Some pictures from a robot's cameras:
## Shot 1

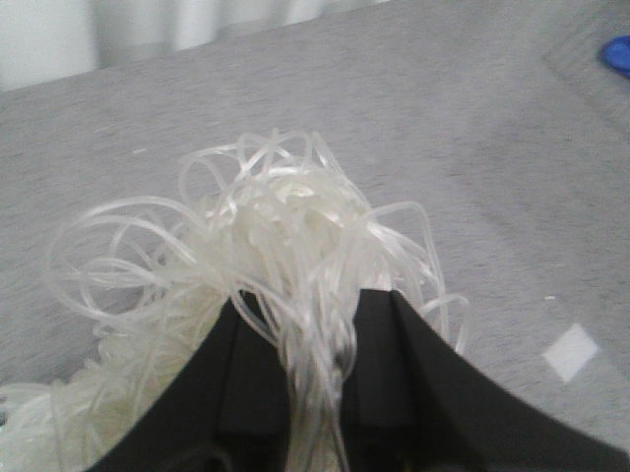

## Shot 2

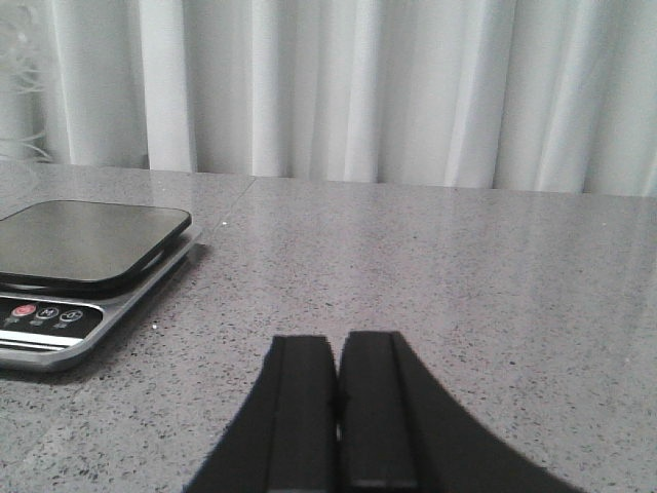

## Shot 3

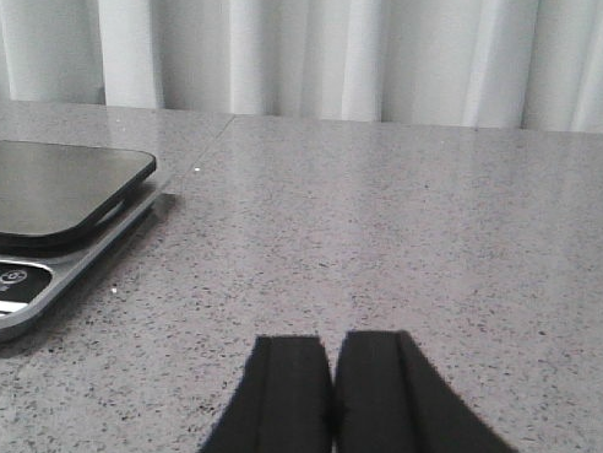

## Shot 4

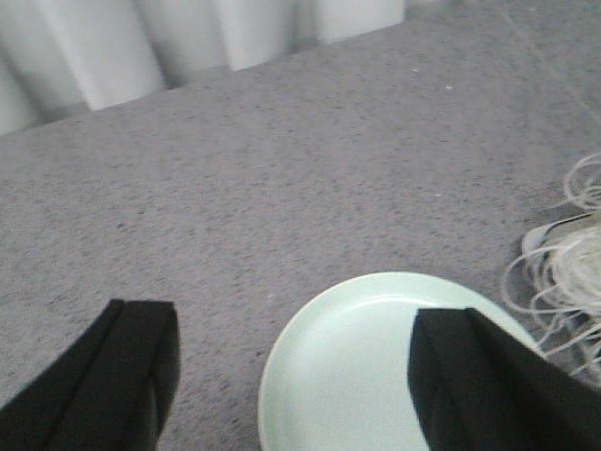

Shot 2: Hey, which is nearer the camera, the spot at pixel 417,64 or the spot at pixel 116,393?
The spot at pixel 116,393.
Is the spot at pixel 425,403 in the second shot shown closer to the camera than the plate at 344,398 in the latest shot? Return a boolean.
True
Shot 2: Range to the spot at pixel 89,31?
66.9 centimeters.
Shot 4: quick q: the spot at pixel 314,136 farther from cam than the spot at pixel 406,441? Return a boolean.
True
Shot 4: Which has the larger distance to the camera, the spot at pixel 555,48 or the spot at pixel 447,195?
The spot at pixel 555,48.
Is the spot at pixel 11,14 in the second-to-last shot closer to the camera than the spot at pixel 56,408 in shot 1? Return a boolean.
False
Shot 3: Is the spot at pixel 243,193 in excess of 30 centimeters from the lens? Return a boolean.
True
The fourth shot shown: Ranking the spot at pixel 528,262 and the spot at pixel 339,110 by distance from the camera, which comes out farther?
The spot at pixel 339,110.
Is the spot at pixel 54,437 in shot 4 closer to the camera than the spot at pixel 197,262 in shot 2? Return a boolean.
True
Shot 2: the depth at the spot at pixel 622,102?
66.7 centimeters.
